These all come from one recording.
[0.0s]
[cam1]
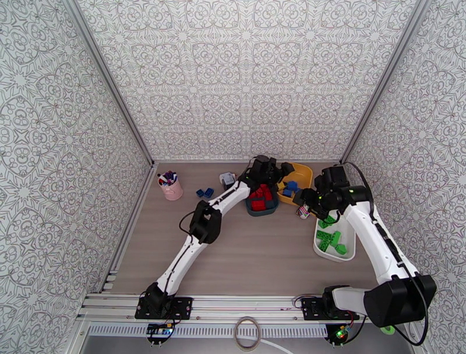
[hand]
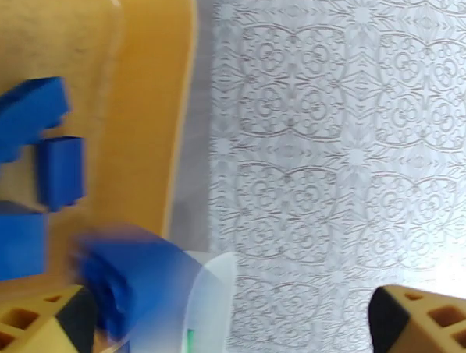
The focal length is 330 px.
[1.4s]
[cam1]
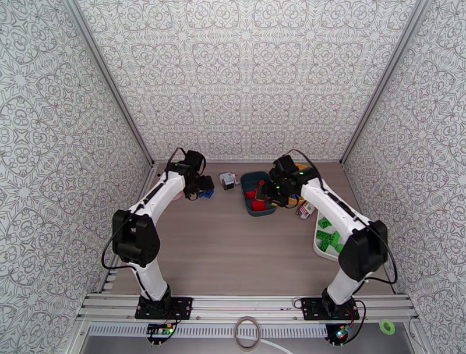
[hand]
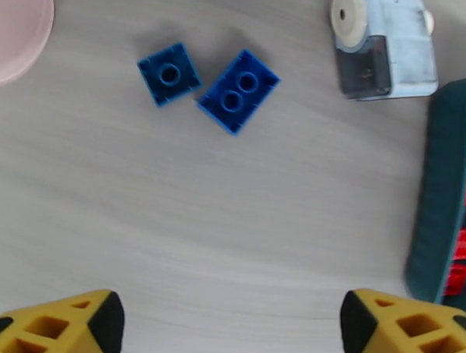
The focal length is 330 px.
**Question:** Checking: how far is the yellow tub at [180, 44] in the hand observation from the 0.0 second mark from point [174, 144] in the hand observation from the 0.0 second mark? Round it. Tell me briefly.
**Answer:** Estimated: 7 cm.

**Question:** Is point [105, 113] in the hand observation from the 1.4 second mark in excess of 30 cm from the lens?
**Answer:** No

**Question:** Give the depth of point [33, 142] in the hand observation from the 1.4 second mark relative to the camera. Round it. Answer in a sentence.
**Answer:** It's 20 cm away.

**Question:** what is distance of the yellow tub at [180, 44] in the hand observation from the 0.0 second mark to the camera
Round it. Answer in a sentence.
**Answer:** The depth is 21 cm.

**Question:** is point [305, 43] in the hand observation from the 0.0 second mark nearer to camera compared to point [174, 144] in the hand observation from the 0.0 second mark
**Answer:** No

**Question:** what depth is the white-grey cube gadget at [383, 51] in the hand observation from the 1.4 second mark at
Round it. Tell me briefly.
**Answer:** Maybe 18 cm.

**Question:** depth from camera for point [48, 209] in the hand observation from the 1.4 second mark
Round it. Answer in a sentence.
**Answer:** It's 21 cm away.

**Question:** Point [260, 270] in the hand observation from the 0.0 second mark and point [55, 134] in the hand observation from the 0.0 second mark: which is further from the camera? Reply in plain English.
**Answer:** Looks like point [260, 270] in the hand observation from the 0.0 second mark.

